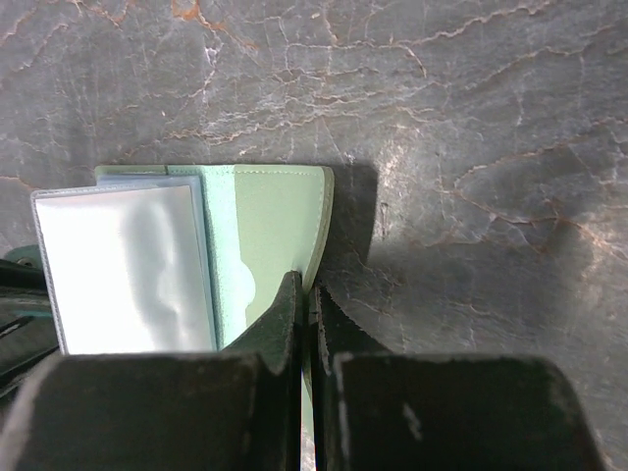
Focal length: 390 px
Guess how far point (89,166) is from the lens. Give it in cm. about 21.8 centimeters
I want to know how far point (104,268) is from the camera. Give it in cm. about 16.1 centimeters
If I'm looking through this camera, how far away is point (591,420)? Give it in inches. about 4.5 inches
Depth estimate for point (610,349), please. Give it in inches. about 4.2 inches
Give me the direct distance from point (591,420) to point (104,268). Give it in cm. about 18.2 centimeters
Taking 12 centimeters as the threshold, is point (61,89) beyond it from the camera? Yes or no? yes
